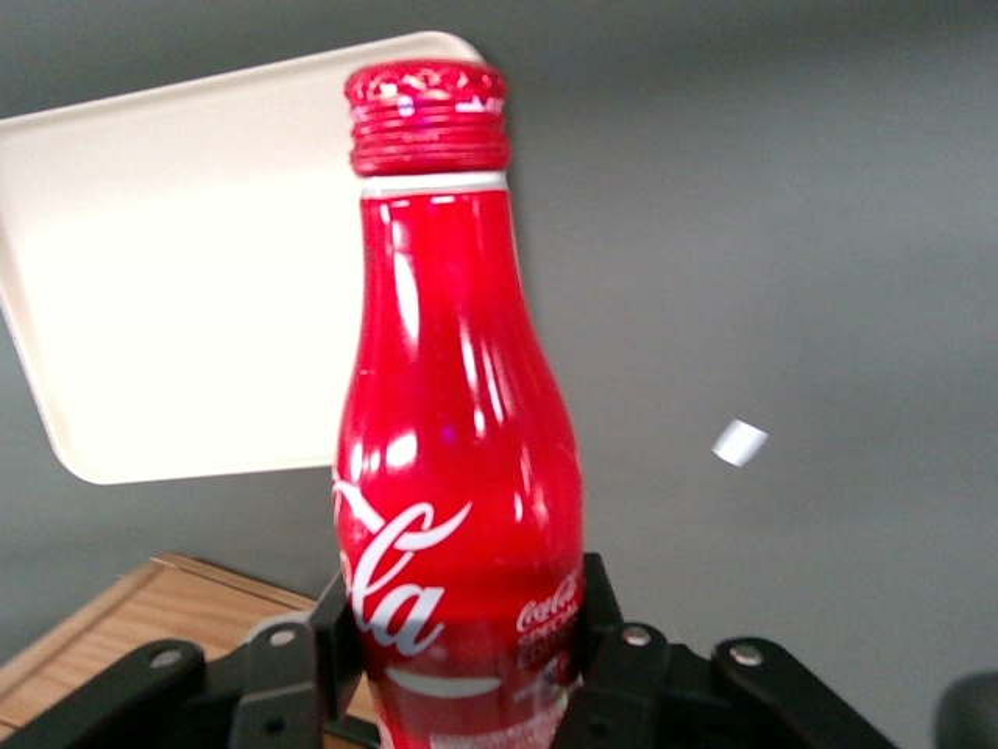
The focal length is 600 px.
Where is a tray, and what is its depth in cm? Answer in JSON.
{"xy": [187, 281], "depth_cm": 42.3}
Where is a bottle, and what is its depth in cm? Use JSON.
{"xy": [456, 468], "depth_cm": 9.0}
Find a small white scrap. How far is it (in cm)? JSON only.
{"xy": [739, 443], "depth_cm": 39.8}
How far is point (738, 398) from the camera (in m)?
0.391
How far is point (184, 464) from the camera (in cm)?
45.8
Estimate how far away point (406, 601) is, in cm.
9.6
